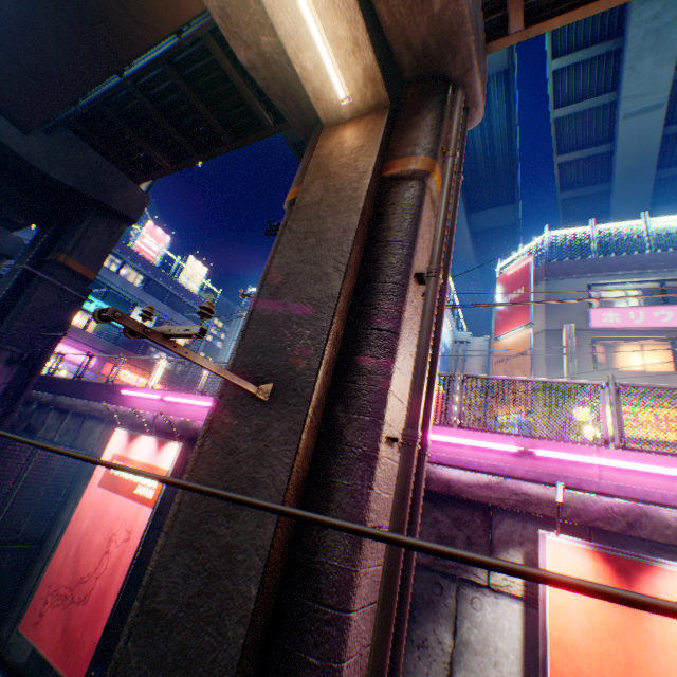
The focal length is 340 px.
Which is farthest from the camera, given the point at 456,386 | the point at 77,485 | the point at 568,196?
the point at 568,196

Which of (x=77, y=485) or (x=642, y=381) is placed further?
(x=642, y=381)

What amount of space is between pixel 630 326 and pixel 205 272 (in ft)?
135

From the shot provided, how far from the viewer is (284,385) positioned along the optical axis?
4.49 m

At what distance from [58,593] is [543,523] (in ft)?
31.7

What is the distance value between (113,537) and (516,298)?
19.9 meters

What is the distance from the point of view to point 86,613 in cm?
671

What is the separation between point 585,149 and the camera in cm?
2377

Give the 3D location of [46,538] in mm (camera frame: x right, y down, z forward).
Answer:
(-7952, 5450, 9203)

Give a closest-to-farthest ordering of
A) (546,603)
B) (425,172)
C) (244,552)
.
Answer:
1. (244,552)
2. (546,603)
3. (425,172)

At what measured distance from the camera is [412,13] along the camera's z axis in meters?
5.86

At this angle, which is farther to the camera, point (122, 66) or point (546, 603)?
point (122, 66)

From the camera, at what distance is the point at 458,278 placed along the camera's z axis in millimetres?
39062

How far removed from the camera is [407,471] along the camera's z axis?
4051mm

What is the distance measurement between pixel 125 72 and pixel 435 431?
488 inches

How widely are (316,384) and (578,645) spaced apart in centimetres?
403

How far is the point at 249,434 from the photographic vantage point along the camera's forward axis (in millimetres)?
4371

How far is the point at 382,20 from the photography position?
19.8ft

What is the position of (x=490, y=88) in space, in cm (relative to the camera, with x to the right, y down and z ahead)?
(1031, -1699, 2298)

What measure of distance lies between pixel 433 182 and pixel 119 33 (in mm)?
8317

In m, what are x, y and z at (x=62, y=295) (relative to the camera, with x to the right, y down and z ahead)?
(-10.50, -1.63, 12.90)

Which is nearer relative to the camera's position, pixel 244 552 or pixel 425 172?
pixel 244 552

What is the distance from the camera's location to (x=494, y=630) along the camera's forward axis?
14.8 ft
